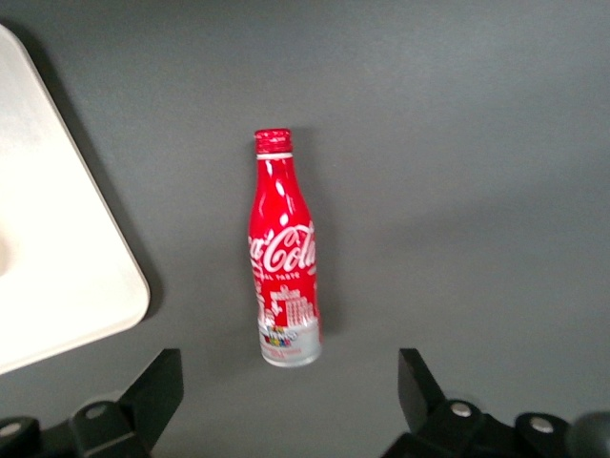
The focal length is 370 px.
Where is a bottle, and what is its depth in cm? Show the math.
Position in the image: (280, 238)
Opposite edges: (274, 129), (290, 366)
Span in pixels = √((290 - 274)² + (366 - 129)²) = 238 px
Physical span ≈ 18.4 cm
Distance = focal length × physical span / span in pixels = 370 × 18.4 / 238 = 28.6 cm
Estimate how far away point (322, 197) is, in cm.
31.1
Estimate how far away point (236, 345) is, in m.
0.343
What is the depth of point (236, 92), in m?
0.289
